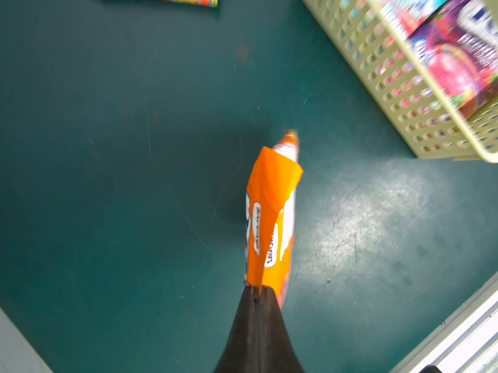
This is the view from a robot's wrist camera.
* **finger alignment to the pale green basket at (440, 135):** right: 7.9 inches and up: 1.0 inches
* **the pale green basket approach depth from the fingertips:** 6.5 inches
